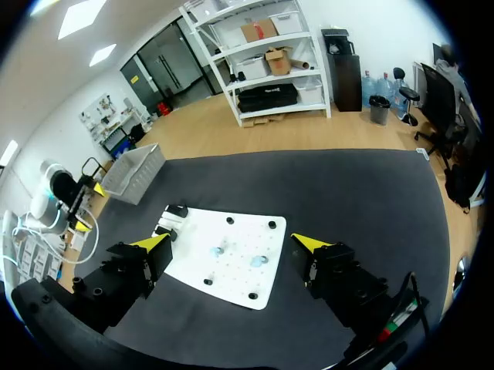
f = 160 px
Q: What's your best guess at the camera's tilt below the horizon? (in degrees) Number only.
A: 47
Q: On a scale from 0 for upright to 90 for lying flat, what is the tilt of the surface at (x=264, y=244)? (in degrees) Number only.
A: 90
